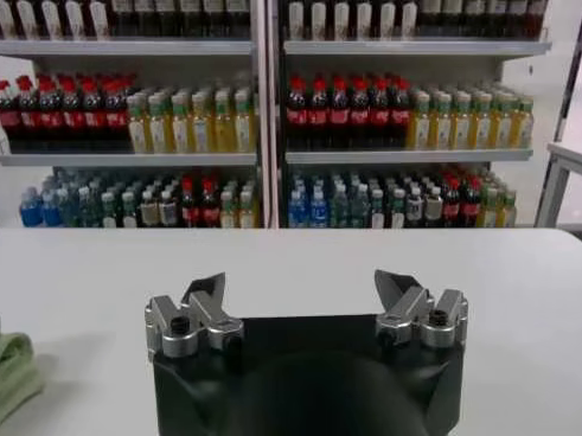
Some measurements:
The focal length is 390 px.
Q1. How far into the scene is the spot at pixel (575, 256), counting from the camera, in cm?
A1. 49.8 centimeters

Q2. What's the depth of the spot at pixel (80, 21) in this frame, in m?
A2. 1.293 meters

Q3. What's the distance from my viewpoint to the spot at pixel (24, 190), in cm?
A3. 155.8 centimeters

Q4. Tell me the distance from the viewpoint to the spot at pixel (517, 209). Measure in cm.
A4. 151.7 centimeters

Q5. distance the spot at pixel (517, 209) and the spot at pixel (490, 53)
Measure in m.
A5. 0.617 meters

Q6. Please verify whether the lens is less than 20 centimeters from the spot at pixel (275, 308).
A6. No

